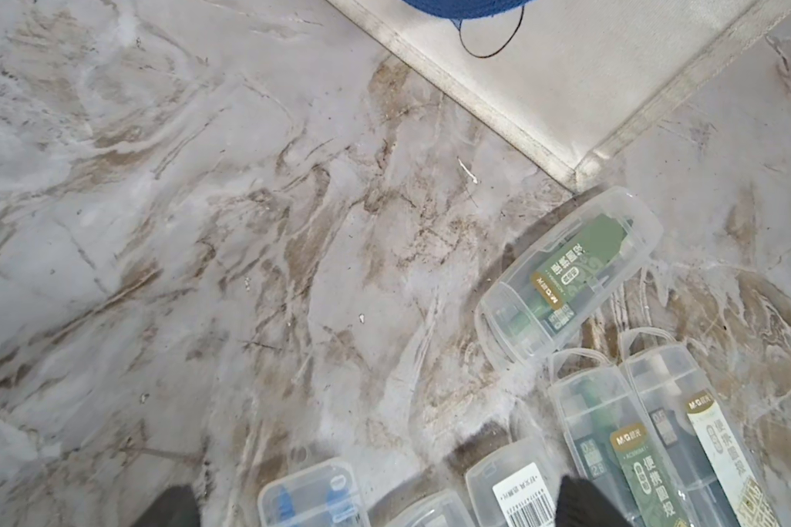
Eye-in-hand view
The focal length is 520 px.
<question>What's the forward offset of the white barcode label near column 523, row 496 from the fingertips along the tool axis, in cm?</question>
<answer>9.1 centimetres</answer>
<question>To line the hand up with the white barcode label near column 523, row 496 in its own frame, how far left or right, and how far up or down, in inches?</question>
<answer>Right by 2.4 inches / down by 4.7 inches</answer>
